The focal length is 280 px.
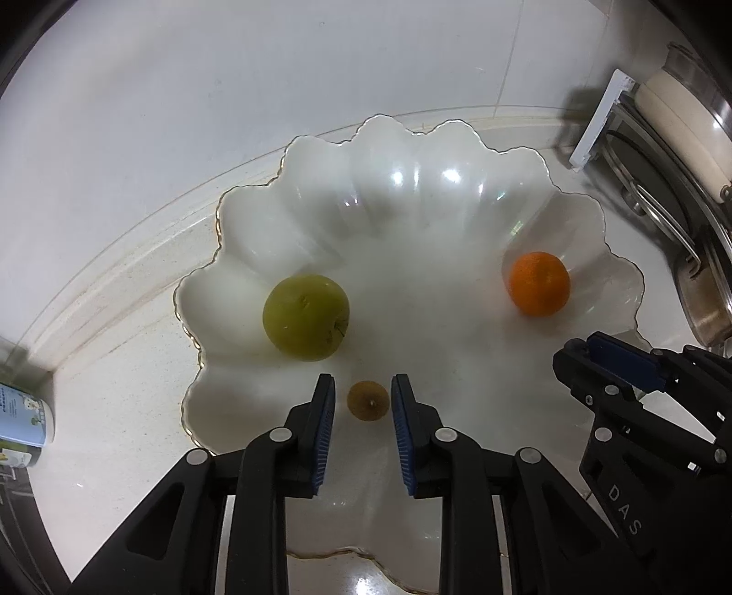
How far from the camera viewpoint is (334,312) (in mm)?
145

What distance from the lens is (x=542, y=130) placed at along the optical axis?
244 millimetres

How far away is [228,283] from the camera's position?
14.5 centimetres

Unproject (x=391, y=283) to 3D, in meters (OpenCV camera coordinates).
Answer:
(0.020, -0.018, 0.192)

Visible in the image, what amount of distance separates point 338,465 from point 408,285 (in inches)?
4.98

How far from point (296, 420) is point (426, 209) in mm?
179

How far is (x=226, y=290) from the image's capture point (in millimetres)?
143

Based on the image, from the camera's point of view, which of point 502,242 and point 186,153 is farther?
point 502,242

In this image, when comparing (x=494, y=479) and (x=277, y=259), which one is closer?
(x=494, y=479)

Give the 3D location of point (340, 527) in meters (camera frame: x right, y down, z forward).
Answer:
(-0.014, 0.135, 0.137)

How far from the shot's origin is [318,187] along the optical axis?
17.7 centimetres

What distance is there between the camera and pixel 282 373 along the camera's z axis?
0.513 feet

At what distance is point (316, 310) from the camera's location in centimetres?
13.8

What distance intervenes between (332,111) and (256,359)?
17.5 centimetres

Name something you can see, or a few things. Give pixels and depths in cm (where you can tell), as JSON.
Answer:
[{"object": "white scalloped bowl", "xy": [412, 192], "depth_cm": 19.9}, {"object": "orange", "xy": [540, 284], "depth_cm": 15.4}, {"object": "small brown fruit", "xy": [368, 401]}, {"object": "white plastic strip", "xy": [600, 119]}, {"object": "tiled wall", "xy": [275, 92], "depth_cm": 13.2}, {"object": "labelled can", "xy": [23, 421]}]

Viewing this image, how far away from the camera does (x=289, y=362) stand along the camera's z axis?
0.161 m

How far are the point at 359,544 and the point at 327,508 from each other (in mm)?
33

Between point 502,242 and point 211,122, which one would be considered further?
point 502,242
